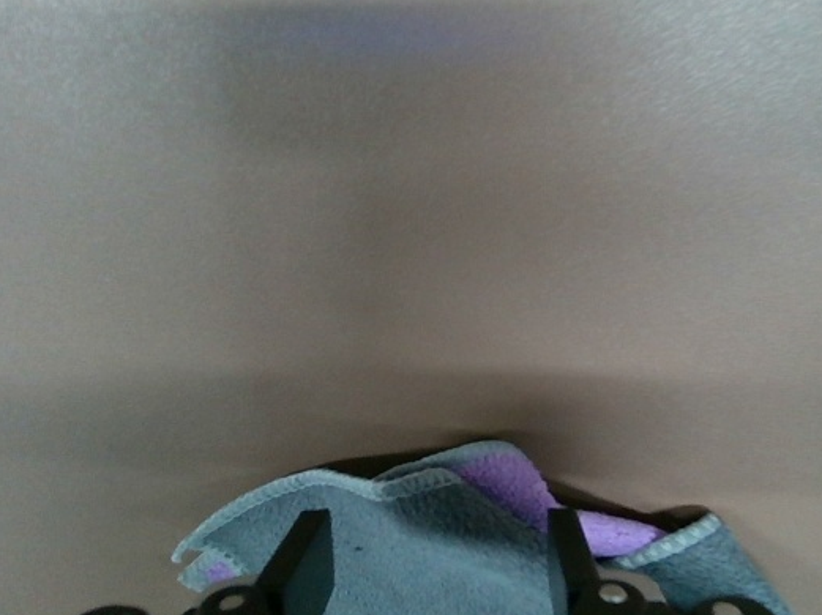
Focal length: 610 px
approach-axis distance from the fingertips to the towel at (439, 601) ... 2.2 centimetres
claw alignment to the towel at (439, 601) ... 0.2 centimetres to the left, 3.4 centimetres down
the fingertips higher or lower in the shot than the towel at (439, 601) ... higher
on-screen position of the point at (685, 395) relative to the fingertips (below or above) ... above
